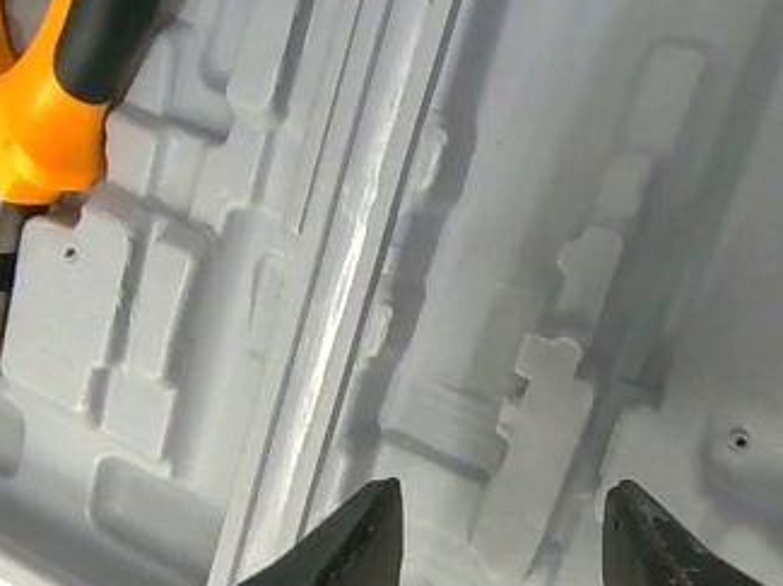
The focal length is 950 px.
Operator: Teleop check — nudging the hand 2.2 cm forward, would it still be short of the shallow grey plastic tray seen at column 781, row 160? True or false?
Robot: True
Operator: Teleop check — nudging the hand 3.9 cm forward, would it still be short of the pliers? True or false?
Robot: True
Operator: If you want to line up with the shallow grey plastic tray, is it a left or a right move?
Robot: Right
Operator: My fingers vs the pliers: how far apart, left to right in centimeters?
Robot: 9.4 cm to the left
